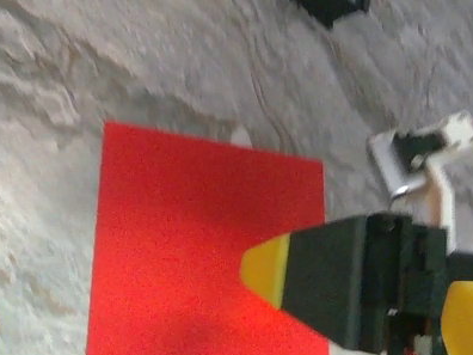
Q: how much left or right till im lined up with the sheet near (203, 265)
(Unit: centimetres)
A: Looks like 0.7cm to the left.
Q: what depth is the sheet near (203, 265) at
(Unit: centimetres)
A: I'd say 30.6cm.
